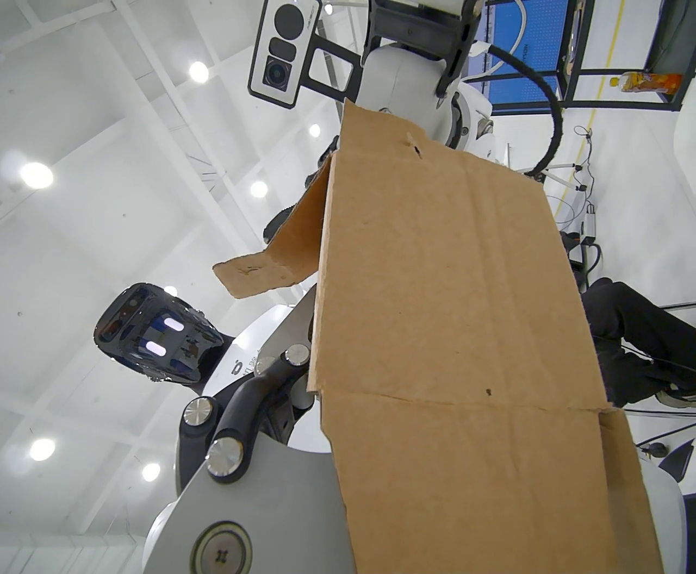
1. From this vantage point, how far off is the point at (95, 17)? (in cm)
approximately 240.6 cm
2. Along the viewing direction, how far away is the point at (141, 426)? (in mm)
approximately 3322 mm
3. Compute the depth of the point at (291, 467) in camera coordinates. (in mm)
approximately 56 mm
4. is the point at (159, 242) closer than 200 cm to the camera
no
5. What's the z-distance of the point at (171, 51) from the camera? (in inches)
approximately 115.9 in
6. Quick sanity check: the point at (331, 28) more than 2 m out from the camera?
yes
